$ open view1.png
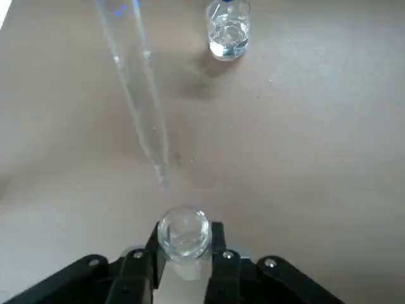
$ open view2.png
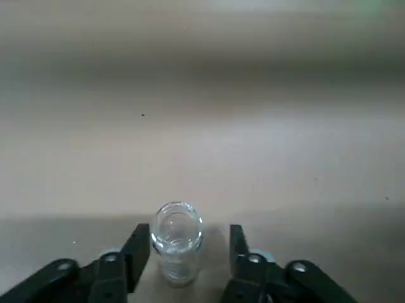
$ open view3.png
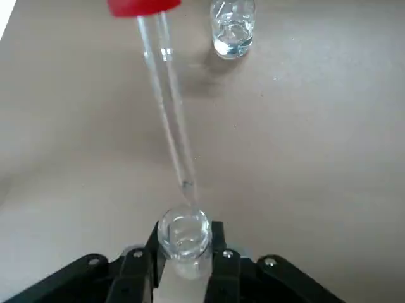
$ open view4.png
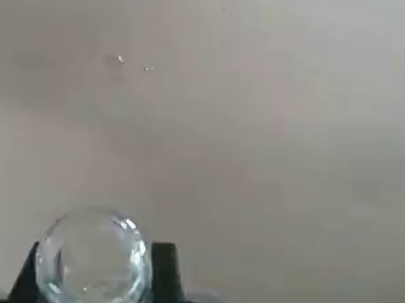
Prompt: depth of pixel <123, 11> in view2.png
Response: I'd say 36.2 centimetres.

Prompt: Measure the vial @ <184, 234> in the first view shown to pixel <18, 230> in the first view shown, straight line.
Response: About 31.4 centimetres.

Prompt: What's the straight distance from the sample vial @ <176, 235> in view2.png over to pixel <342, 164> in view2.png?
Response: Just about 17.0 centimetres.

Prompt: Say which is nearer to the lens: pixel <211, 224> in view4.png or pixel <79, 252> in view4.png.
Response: Should be pixel <79, 252> in view4.png.

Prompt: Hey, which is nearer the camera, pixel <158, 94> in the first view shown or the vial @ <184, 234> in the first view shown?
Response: The vial @ <184, 234> in the first view shown is closest.

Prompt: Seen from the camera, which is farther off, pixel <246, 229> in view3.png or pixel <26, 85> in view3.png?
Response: The farther one is pixel <26, 85> in view3.png.

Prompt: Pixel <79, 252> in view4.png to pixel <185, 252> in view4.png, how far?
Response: Approximately 19.3 centimetres.

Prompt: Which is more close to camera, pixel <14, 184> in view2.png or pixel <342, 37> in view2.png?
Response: Going with pixel <14, 184> in view2.png.

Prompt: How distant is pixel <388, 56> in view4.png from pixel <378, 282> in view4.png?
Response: I get 13.6 centimetres.

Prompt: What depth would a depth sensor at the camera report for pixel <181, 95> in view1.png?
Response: Somewhere near 34.7 centimetres.

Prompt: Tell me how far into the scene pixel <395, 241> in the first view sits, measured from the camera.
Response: Roughly 27.5 centimetres from the viewpoint.

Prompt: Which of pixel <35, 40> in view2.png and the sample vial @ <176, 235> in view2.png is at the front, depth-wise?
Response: I'd say the sample vial @ <176, 235> in view2.png.

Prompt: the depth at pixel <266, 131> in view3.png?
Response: I'd estimate 32.1 centimetres.

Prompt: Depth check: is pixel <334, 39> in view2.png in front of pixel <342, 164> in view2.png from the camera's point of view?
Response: no

